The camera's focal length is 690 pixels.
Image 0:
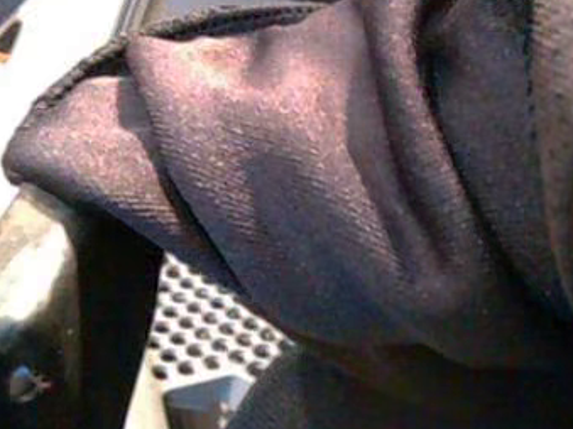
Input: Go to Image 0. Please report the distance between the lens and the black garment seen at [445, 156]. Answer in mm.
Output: 62 mm
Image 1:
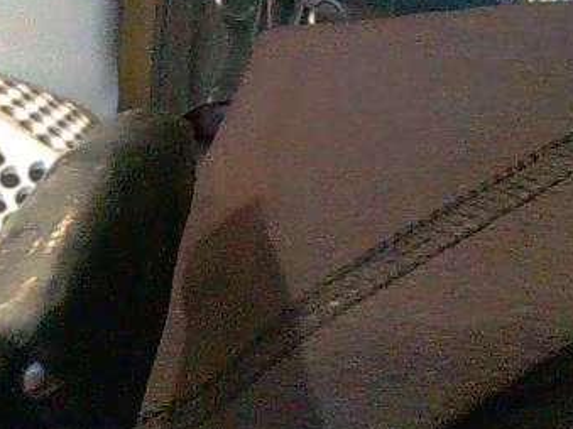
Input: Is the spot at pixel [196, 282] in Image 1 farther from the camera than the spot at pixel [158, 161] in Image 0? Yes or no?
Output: yes
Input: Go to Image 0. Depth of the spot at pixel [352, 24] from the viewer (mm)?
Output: 72 mm
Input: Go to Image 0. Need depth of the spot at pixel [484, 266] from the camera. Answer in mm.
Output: 61 mm
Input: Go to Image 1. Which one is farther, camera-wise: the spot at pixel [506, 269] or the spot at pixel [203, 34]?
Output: the spot at pixel [203, 34]
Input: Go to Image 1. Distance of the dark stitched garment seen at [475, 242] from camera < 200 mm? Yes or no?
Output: yes
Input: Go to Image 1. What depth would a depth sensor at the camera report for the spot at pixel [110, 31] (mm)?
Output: 252 mm
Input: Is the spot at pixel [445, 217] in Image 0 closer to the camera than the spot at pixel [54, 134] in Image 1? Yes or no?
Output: yes
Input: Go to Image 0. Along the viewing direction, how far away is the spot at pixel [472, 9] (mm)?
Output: 61 mm
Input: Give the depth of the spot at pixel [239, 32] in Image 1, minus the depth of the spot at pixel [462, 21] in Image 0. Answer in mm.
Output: 221 mm
